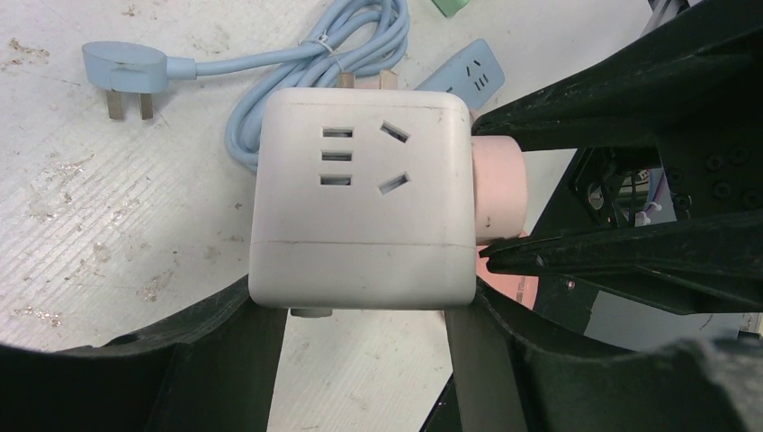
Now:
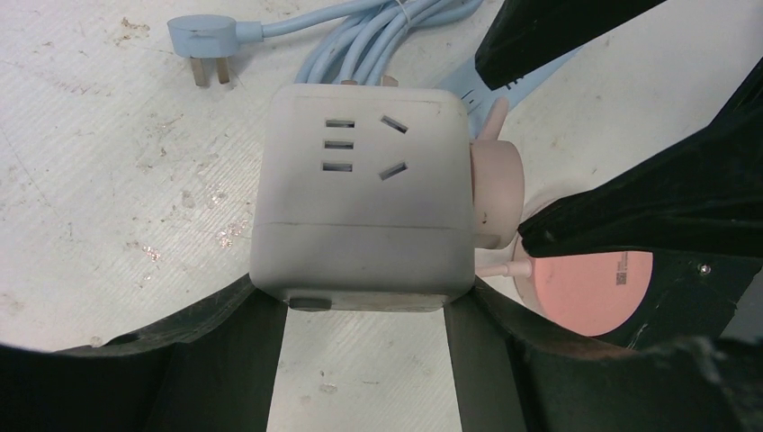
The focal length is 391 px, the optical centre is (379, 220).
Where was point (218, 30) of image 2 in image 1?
[149, 64]
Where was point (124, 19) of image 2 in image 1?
[13, 40]
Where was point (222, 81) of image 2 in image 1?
[144, 119]
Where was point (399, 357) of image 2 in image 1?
[336, 397]
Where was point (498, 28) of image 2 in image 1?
moved
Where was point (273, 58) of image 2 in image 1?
[202, 98]
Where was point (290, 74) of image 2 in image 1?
[221, 114]
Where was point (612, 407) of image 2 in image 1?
on the gripper
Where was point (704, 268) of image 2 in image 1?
[570, 284]
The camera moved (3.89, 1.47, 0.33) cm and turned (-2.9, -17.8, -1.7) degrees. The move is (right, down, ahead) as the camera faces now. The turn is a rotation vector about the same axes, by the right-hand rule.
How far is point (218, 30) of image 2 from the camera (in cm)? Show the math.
Match in image 1: (149, 64)
Lens distortion: small
Without the rotation = (149, 64) rotated by (2.9, 17.8, 1.7) degrees = (293, 56)
Parallax in x = 293 - 218 = 75 px
Pixels from centre = 293 - 379 = -86 px
Depth = (focal length · move right - pixels from centre · move ahead) / parallax = (391 · 3.89 - (-86) · 0.33) / 75 = (1520.99 - (-28.38)) / 75 = 1549.37 / 75 = 20.7 cm
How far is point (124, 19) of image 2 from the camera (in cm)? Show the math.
Match in image 1: (13, 40)
Lens distortion: small
Without the rotation = (13, 40) rotated by (2.9, 17.8, 1.7) degrees = (193, 46)
Parallax in x = 193 - 124 = 69 px
Pixels from centre = 193 - 379 = -186 px
Depth = (focal length · move right - pixels from centre · move ahead) / parallax = (391 · 3.89 - (-186) · 0.33) / 69 = (1520.99 - (-61.38)) / 69 = 1582.37 / 69 = 22.9 cm
